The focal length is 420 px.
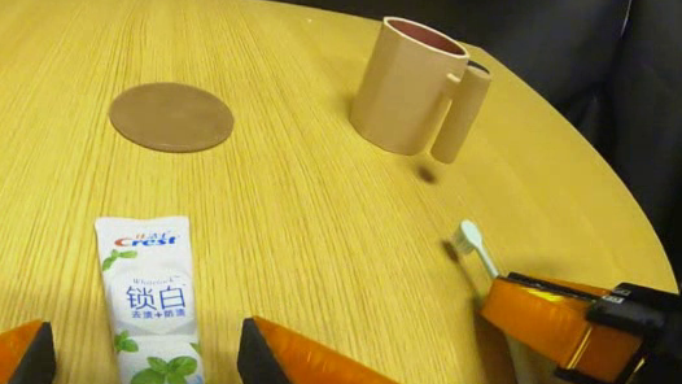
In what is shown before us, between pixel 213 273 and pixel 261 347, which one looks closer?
pixel 261 347

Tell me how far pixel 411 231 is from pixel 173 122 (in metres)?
0.18

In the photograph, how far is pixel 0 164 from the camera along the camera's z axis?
17.8 centimetres

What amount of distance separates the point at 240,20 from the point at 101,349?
46.9 cm

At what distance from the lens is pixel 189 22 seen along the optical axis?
1.403 ft

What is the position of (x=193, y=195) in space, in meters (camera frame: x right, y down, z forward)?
(-0.083, 0.002, 0.224)

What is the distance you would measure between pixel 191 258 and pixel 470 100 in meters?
0.21

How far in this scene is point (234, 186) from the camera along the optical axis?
24.1 centimetres

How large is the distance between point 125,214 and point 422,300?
6.84 inches

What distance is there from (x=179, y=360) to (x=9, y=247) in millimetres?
105

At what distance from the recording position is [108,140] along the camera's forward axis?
229 mm

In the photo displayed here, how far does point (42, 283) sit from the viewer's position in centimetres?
14.4

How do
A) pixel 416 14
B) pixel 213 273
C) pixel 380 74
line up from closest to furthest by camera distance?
pixel 213 273 → pixel 380 74 → pixel 416 14

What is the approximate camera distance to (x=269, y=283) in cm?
19.9

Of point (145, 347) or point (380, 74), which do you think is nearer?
point (145, 347)

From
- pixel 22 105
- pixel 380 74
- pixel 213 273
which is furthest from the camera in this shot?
pixel 380 74

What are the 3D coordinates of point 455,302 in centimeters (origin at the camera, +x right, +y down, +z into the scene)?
(7.5, 7.3, 23.9)

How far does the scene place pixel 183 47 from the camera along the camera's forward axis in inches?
14.60

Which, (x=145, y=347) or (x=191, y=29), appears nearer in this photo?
(x=145, y=347)

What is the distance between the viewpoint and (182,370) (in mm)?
133

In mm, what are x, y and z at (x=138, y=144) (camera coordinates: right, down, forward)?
(-127, -34, 237)

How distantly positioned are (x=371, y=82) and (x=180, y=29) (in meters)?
0.24

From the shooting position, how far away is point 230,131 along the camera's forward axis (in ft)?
0.92
